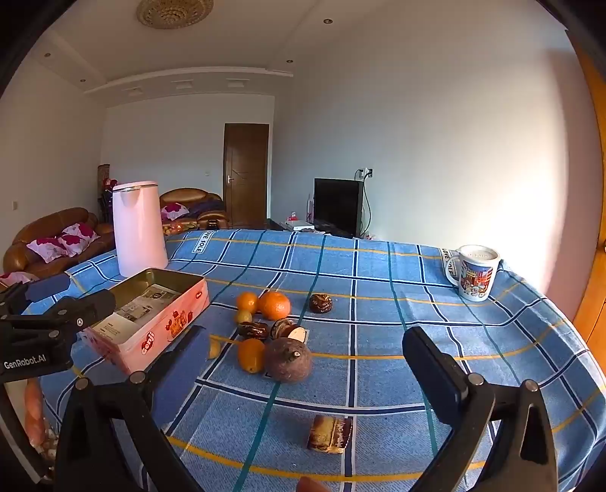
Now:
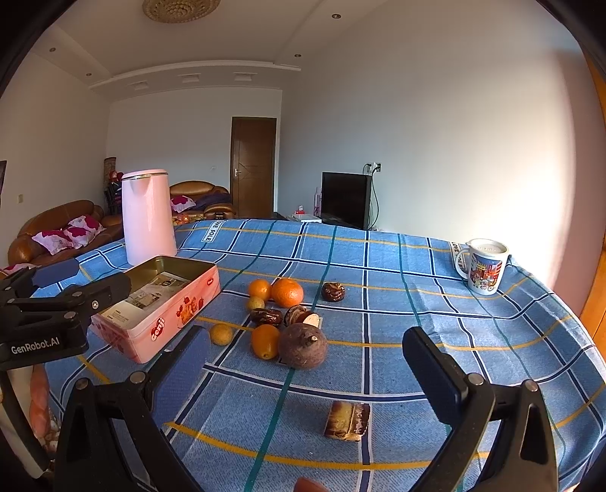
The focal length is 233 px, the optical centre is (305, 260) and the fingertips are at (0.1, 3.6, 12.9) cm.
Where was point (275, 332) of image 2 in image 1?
[261, 346]
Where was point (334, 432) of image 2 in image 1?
[316, 445]
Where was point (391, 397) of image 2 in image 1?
[375, 410]
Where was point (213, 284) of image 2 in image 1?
[202, 296]
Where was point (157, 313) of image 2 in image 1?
[148, 327]
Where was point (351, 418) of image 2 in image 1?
[332, 432]
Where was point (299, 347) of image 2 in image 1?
[283, 362]
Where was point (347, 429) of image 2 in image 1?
[329, 442]
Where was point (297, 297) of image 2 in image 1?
[284, 310]
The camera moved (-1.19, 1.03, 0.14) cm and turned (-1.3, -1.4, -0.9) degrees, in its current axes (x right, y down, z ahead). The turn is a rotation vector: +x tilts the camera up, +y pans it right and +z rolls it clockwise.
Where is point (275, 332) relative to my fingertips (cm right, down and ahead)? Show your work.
Same point in image 1: (261, 346)
Lens distortion: small
Without the rotation = (261, 346) rotated by (1.3, 1.4, 0.9) degrees = (266, 339)
Disparity in x = 266 − 275 = -9 px, too small to triangulate
Estimated depth ≈ 23.9 cm
Right of the camera ≈ -3.2 cm
Down from the camera ≈ 7.7 cm
Offset = (right, down, depth) − fingertips = (-3.2, 7.7, 23.9) − (0.1, 3.6, 12.9) = (-3.3, 4.1, 11.0) cm
Would the fingertips close on that exact spot? no
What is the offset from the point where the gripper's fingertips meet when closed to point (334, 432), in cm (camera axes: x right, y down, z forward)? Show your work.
Same point in image 1: (316, 445)
Lens distortion: too large to triangulate
Estimated depth ≈ 13.7 cm
Right of the camera ≈ 2.1 cm
Down from the camera ≈ 12.7 cm
Offset = (right, down, depth) − fingertips = (2.1, 12.7, 13.7) − (0.1, 3.6, 12.9) = (2.0, 9.1, 0.8) cm
Would the fingertips close on that exact spot? no
